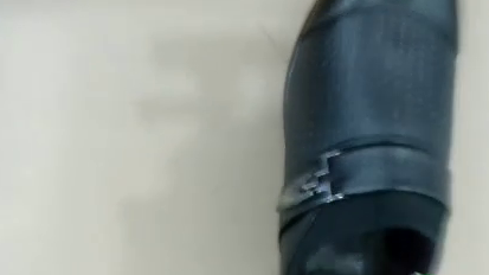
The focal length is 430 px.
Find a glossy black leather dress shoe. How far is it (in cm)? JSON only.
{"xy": [364, 206], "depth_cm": 18.2}
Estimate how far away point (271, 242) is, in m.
0.279
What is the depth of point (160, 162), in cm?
26.2
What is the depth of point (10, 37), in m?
0.233
